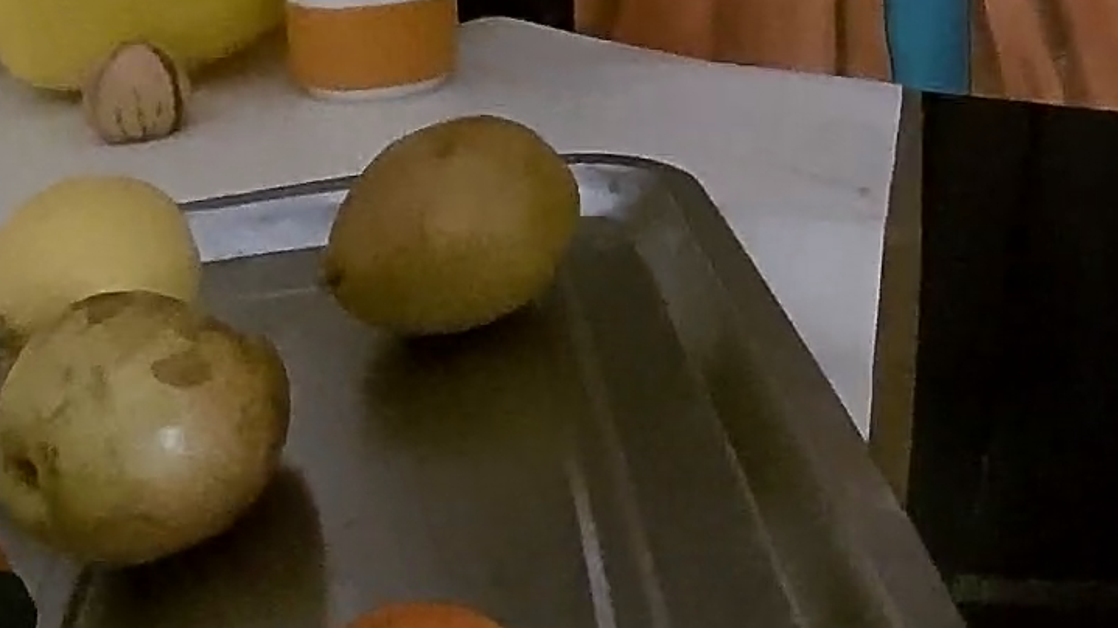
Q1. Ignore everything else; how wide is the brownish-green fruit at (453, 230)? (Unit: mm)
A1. 54 mm.

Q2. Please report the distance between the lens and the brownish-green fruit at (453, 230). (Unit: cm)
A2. 26.8 cm.

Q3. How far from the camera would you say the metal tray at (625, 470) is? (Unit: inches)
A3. 9.3 in.

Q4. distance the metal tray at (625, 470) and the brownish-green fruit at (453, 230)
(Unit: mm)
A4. 72 mm.

